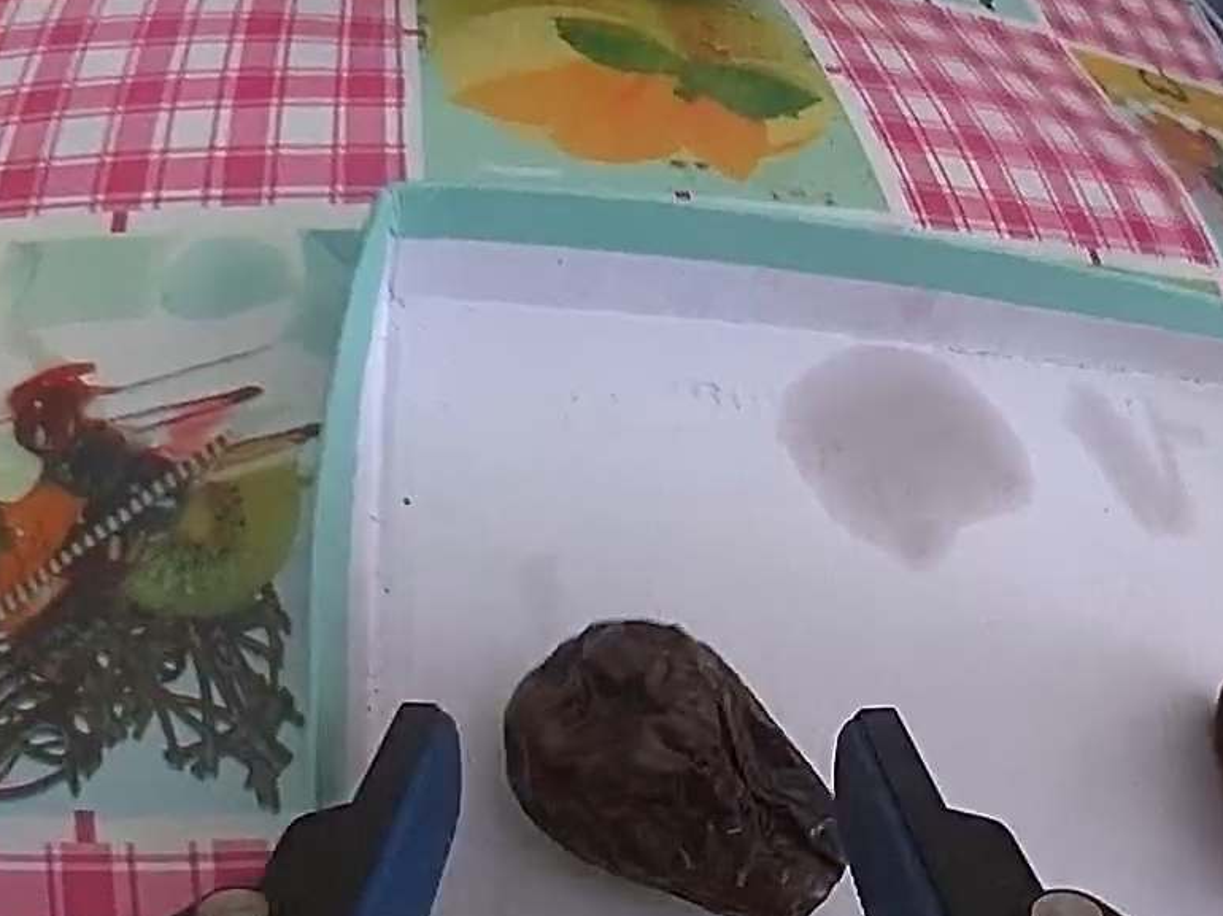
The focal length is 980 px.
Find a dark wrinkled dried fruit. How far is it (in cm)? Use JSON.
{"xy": [642, 753], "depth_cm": 12.3}
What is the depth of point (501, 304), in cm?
18.3
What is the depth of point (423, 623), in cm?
15.3
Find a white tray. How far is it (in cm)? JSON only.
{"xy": [563, 388], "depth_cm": 17.9}
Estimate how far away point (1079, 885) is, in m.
0.160
